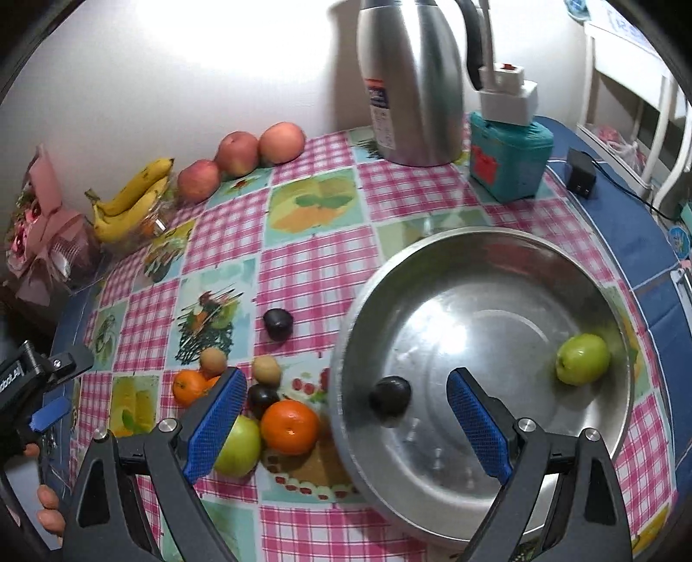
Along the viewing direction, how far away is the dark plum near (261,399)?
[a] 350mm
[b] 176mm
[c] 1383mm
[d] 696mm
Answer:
b
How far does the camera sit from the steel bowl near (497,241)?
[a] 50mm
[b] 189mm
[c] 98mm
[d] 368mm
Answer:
b
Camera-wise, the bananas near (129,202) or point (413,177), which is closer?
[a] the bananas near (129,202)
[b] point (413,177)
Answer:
b
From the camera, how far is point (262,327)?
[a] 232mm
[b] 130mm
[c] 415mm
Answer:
a
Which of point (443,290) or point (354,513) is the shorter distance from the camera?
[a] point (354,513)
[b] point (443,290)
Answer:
a
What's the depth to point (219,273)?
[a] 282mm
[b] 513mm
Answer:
a
